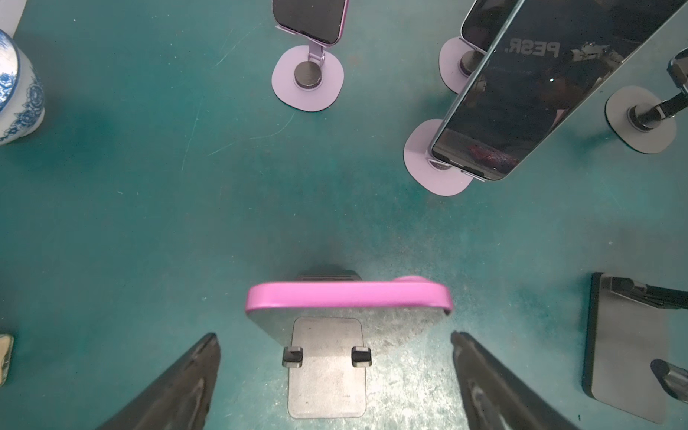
Of the two, the phone at pixel (348,297) and the spot at (39,259), which is closest to the camera?
phone at pixel (348,297)
camera to the spot at (504,94) longer than camera to the spot at (166,227)?
No.
So how far away from us is the spot at (604,51) in this picture, in centimetres? Just the number.
14.9
Depth estimate for the table at pixel (137,225), please. In centimetres, please. Just the number.
24.5
So how far is the phone at pixel (348,297) from the table at pixel (137,225), in centimetres? Just the number.
27.0
Please give distance of the spot at (166,227) from the spot at (604,51). In centimetres, please. Just the number.
36.0
